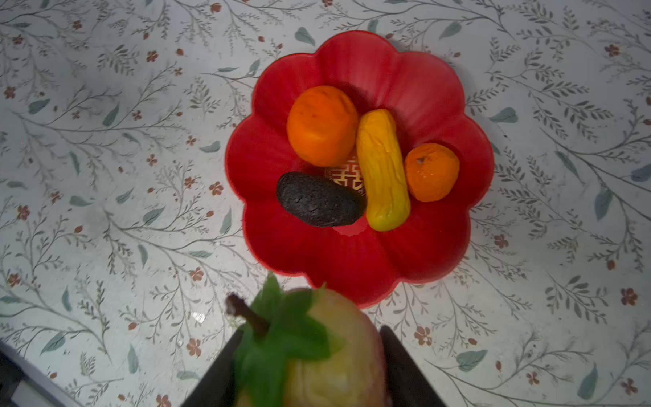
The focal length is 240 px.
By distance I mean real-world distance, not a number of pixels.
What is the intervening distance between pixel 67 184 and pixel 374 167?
38.3cm

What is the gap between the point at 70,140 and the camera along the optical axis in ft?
1.004

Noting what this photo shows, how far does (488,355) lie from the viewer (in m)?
0.257

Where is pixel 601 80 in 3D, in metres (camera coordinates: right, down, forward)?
(0.312, -0.131, 0.288)

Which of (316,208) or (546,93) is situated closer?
(316,208)

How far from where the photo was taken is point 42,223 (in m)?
0.294

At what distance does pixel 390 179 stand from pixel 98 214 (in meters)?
0.350

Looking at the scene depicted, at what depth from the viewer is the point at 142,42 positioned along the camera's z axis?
0.319 m

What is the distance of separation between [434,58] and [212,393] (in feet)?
0.950

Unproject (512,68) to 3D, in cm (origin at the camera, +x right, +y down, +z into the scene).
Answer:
(21.9, -14.8, 29.4)

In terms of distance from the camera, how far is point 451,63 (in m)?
0.298

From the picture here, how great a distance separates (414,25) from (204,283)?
15.19 inches

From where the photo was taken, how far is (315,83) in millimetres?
269

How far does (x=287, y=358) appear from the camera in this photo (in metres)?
0.067

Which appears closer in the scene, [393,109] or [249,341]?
[249,341]

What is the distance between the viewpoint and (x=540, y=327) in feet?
0.849

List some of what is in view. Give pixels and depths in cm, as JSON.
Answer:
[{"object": "dark avocado", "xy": [319, 204], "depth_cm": 23.6}, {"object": "yellow curved fruit", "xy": [382, 169], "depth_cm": 24.1}, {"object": "red scalloped fruit bowl", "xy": [357, 63], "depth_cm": 26.3}, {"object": "yellow-red strawberry", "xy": [338, 365], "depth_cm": 6.7}]

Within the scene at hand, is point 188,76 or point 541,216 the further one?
point 188,76
